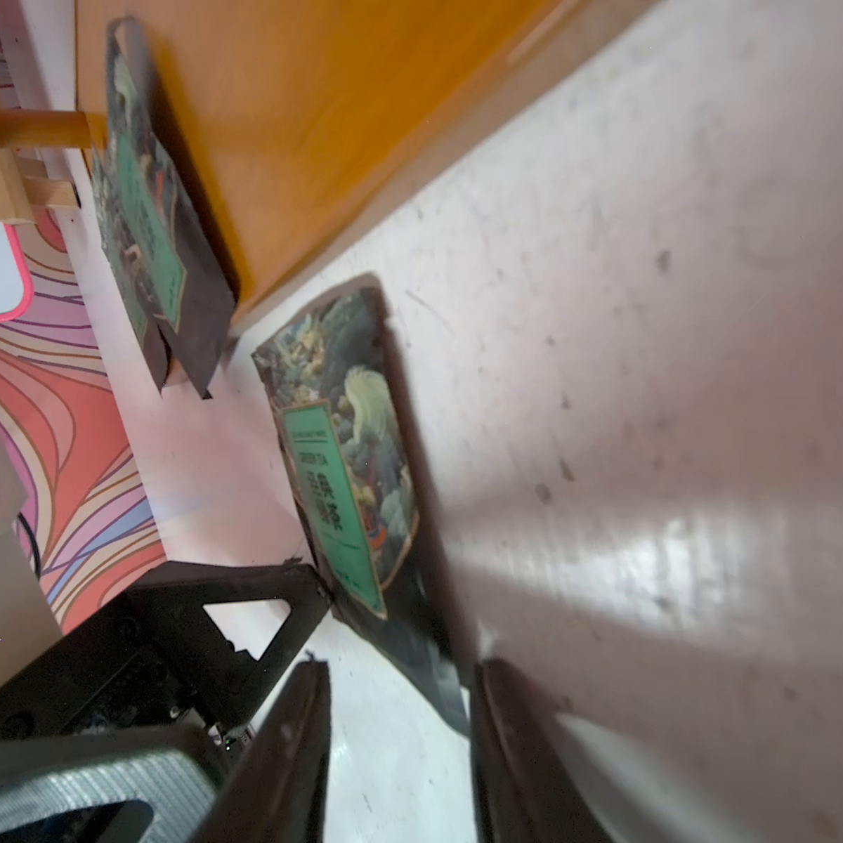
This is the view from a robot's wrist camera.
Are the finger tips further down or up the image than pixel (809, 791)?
up

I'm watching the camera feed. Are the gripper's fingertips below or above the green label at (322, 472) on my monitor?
below

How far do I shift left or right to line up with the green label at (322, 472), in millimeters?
left by 24 millimeters

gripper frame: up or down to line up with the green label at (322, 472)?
up

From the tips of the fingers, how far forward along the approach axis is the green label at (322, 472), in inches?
around 1.7 inches

